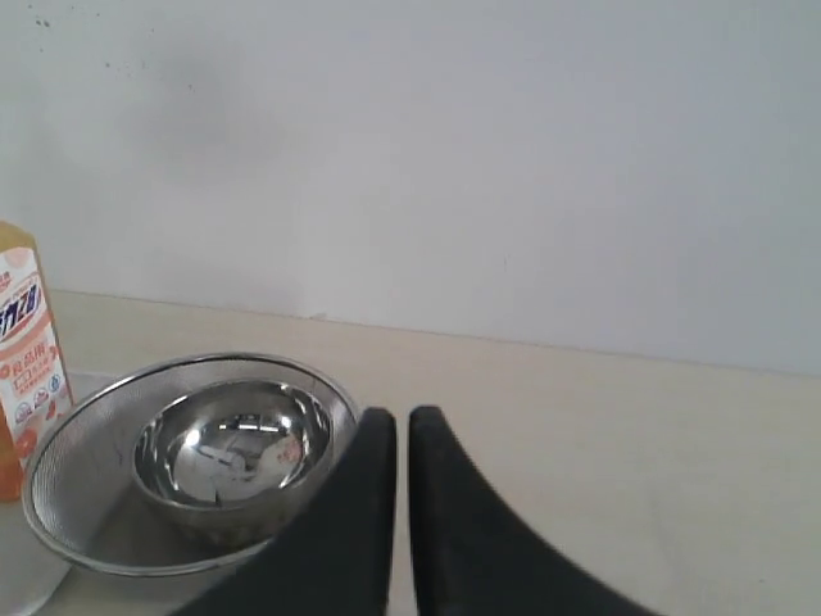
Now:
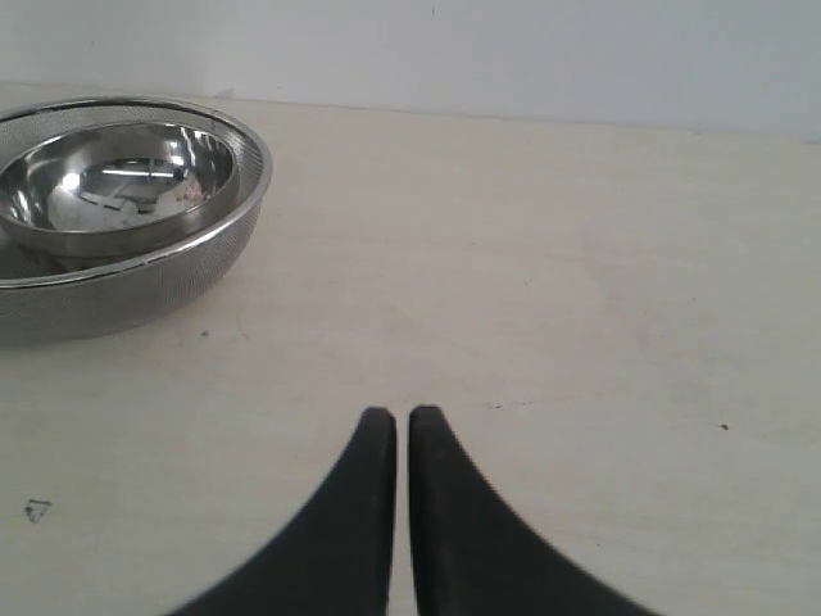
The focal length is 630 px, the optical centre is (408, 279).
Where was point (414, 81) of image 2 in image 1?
[488, 314]
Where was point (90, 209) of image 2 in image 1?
[206, 463]
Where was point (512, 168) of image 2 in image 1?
[579, 411]
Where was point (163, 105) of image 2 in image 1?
[275, 361]
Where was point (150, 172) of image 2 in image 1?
[259, 426]
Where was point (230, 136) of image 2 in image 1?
[331, 401]
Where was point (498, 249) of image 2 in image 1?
[566, 511]
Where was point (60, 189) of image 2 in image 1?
[185, 446]
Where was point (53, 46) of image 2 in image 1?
[181, 275]
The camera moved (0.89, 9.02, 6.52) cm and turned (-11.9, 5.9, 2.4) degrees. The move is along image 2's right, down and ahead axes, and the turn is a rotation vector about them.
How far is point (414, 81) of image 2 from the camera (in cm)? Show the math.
Same point in image 1: (488, 314)
Lens distortion: small
Corrected for the turn = (488, 314) rotated by (11.9, -5.9, -2.4) degrees = (422, 180)
Parallax in y = 180 − 81 = 99 px
Pixels from centre = 180 − 279 = -99 px
Depth = (focal length × move down − pixels from centre × move ahead) ÷ parallax = (630 × 9.02 − (-99) × 6.52) ÷ 99 = (5682.6 − (-645.48)) ÷ 99 = 6328.08 ÷ 99 = 63.9 cm
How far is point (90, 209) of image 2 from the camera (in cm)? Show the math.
Same point in image 1: (206, 463)
Lens distortion: small
Corrected for the turn = (206, 463) rotated by (11.9, -5.9, -2.4) degrees = (147, 341)
Parallax in y = 341 − 209 = 132 px
Pixels from centre = 341 − 279 = 62 px
Depth = (focal length × move down − pixels from centre × move ahead) ÷ parallax = (630 × 9.02 − 62 × 6.52) ÷ 132 = (5682.6 − 404.24) ÷ 132 = 5278.36 ÷ 132 = 40.0 cm
